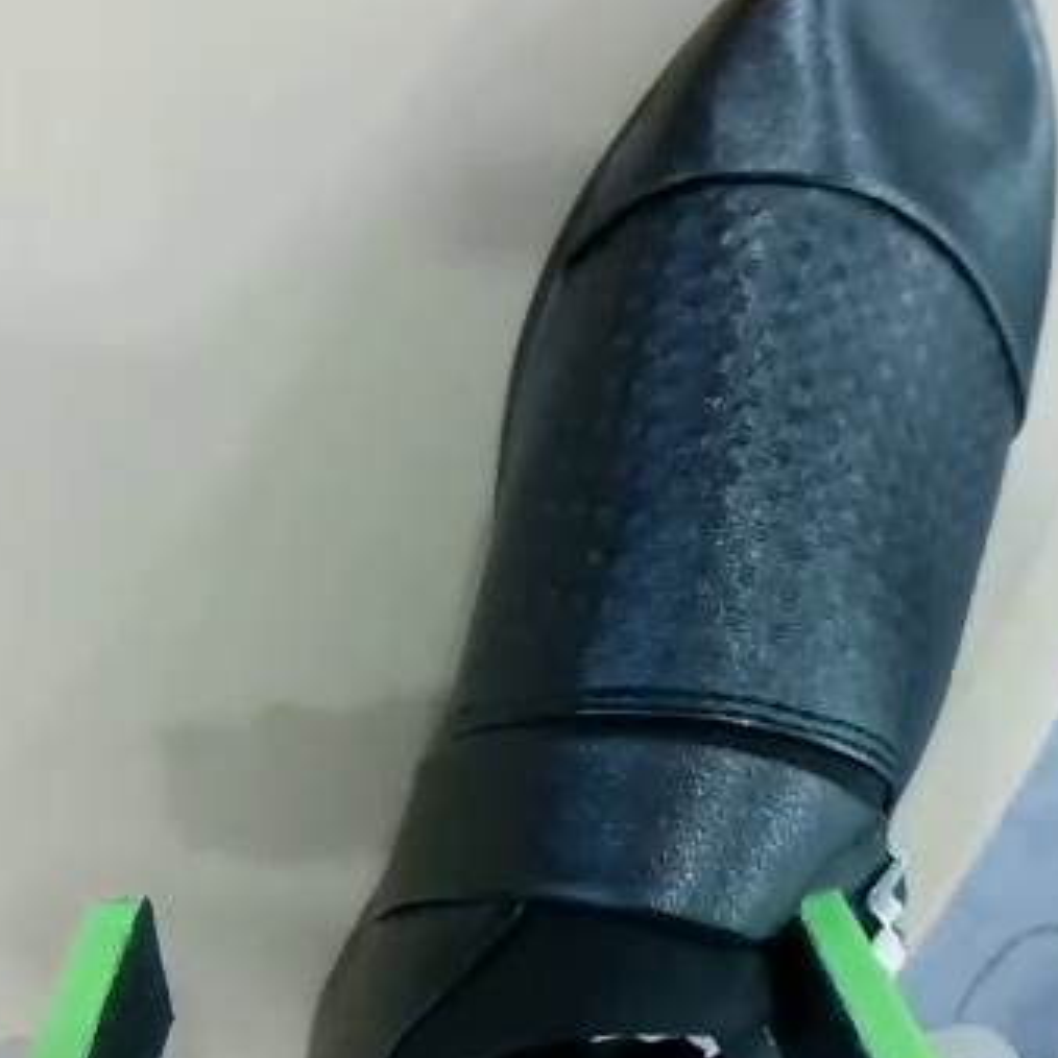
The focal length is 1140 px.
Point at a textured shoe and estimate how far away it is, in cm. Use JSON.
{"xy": [768, 399], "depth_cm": 14.6}
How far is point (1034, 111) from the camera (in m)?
0.158
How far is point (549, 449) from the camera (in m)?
0.164
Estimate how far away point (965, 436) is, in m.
0.157
